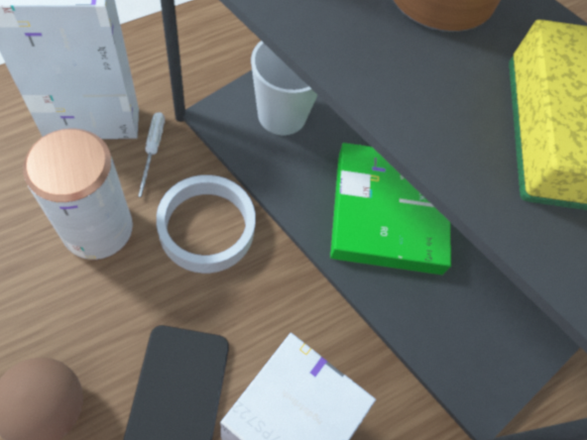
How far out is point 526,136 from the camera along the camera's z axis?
13.14 inches

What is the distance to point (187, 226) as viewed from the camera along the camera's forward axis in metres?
0.54

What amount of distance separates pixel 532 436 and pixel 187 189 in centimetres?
34.6

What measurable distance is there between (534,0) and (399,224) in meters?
0.21

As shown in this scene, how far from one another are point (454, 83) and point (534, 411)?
303 mm

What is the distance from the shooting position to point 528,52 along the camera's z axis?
348mm

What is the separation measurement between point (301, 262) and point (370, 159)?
122 mm

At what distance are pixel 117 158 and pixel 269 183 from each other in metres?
0.16

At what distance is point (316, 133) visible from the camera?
59.3 centimetres

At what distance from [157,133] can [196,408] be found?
0.895 feet

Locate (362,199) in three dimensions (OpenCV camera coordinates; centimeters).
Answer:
(6.4, -1.9, 53.6)

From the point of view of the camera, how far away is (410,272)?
0.54 m

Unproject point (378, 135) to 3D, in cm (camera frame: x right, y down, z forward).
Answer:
(5.0, -5.0, 34.0)

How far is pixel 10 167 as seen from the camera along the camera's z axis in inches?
21.49

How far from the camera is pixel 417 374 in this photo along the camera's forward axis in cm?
49.4

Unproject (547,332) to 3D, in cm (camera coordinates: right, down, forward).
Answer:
(22.7, 10.1, 52.4)

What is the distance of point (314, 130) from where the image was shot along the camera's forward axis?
59.4cm

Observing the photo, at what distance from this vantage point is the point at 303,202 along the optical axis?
0.56 meters
